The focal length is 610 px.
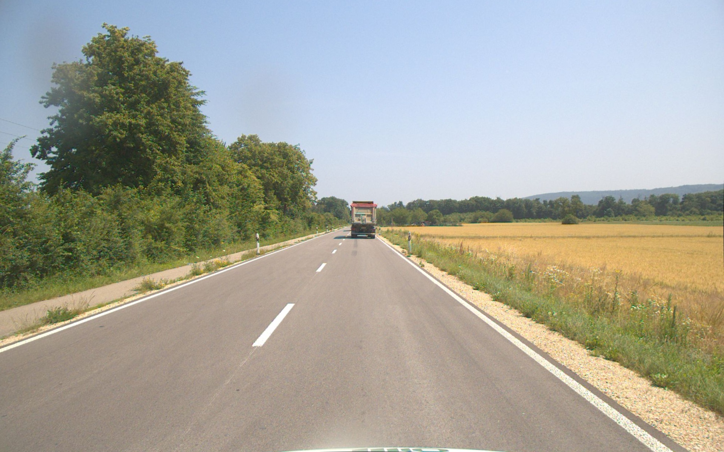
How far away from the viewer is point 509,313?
11.4 metres

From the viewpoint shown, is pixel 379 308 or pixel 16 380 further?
pixel 379 308

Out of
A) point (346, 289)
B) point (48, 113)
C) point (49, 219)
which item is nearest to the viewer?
point (346, 289)

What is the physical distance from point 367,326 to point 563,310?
362 centimetres

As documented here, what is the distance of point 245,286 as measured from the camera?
50.9 feet

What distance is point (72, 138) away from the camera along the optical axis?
3416cm

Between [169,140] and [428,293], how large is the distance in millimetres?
26766

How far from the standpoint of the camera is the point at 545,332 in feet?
30.9

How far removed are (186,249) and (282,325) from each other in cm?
2039

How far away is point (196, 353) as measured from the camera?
24.1 ft

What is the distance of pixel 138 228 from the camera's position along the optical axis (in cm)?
2411

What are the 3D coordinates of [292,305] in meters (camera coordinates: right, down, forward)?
(-1.42, 1.49, 11.41)

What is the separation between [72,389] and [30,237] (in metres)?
13.1

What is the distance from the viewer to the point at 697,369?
6538mm

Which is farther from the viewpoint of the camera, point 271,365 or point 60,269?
point 60,269

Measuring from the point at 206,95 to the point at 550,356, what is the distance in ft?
140

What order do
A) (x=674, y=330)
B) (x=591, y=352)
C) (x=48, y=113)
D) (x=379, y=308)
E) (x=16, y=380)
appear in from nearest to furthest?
(x=16, y=380) < (x=591, y=352) < (x=674, y=330) < (x=379, y=308) < (x=48, y=113)

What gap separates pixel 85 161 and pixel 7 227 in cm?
1732

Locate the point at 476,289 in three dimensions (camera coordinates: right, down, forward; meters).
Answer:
(2.77, 1.63, 15.50)

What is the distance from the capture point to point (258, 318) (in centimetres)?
990

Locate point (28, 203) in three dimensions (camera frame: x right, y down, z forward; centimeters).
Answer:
(-965, -50, 1732)

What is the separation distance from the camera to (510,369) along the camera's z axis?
6.60 m
